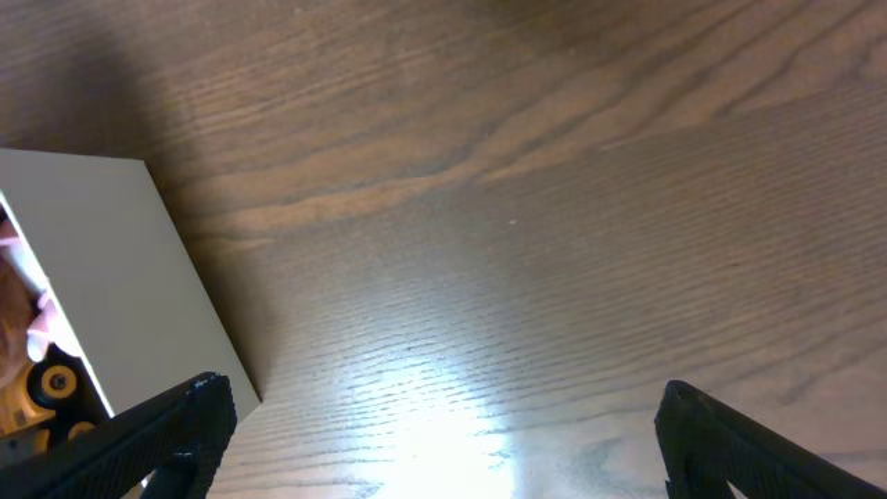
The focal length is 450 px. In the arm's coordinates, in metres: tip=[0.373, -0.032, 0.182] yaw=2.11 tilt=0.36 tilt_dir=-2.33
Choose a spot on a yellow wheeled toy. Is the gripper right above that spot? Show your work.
Yellow wheeled toy: pixel (54, 381)
Spot straight below the gripper: (471, 276)
Error right in the image ~ -0.252 m
Error up in the image ~ -0.064 m
Image right, in the arm's axes = (cos(yaw), sin(yaw)) = (cos(2.11), sin(2.11)) = (-0.513, 0.858)
Image up, in the arm's axes = (-sin(yaw), cos(yaw)) = (-0.858, -0.513)
Move = error right * image right + error up * image up = -0.252 * (-0.513, 0.858) + (-0.064) * (-0.858, -0.513) = (0.184, -0.183) m
Goal = tip + move = (0.373, -0.032) + (0.184, -0.183) = (0.557, -0.215) m
Distance to move = sqrt(0.184**2 + (-0.183)**2) = 0.260 m
Lined up (within 0.02 m)? 0.260 >= 0.02, so no
